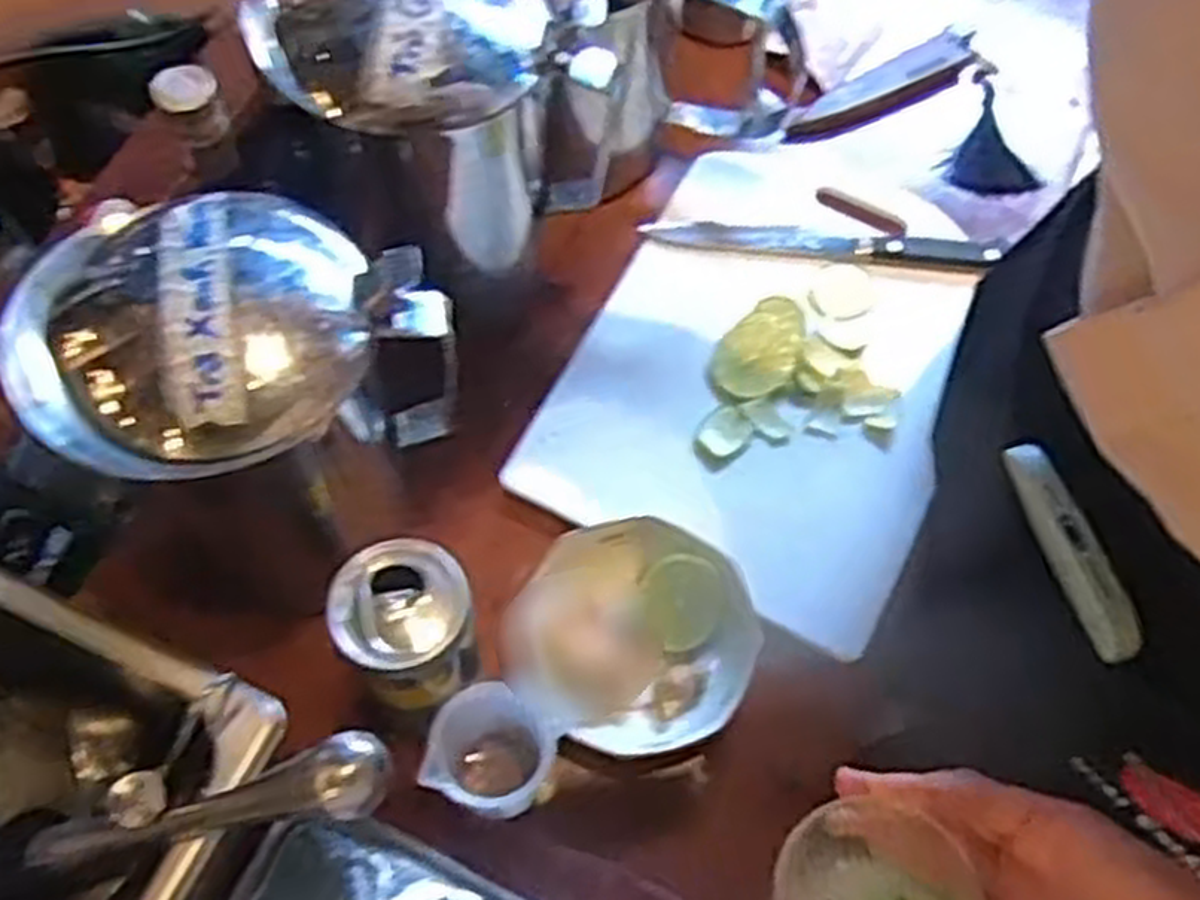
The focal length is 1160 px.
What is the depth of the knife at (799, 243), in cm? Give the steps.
Edges: (638, 229), (999, 259)
Actual span across the line of sight ≈ 21.9 cm
Span in pixels = sqrt((999 - 638)^2 + (259 - 229)^2) = 362 px
Distance = focal length * actual span / span in pixels = 1160 * 21.9 / 362 = 70.2 cm
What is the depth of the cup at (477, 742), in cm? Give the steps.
Edges: (431, 726), (549, 786)
Actual span across the line of sight ≈ 6.1 cm
Span in pixels = sqrt((549 - 431)^2 + (786 - 726)^2) = 132 px
Distance = focal length * actual span / span in pixels = 1160 * 6.1 / 132 = 53.6 cm
